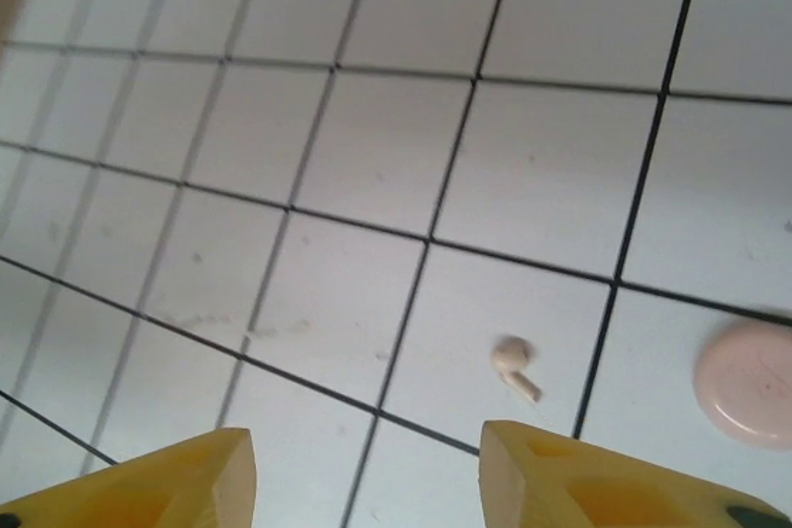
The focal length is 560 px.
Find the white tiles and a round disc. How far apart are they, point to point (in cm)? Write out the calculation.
White tiles: pixel (326, 141), depth ≈ 36.7 cm
Round disc: pixel (758, 384), depth ≈ 22.3 cm
Gap in the image plane ≈ 21.8 cm
Depth gap = 36.7 - 22.3 = 14.4 cm
Straight-line distance = sqrt(gap in the image plane^2 + depth gap^2) = sqrt(21.8^2 + 14.4^2) = 26.1 cm
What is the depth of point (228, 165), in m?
0.40
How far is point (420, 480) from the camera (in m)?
0.29
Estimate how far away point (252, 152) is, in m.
0.39
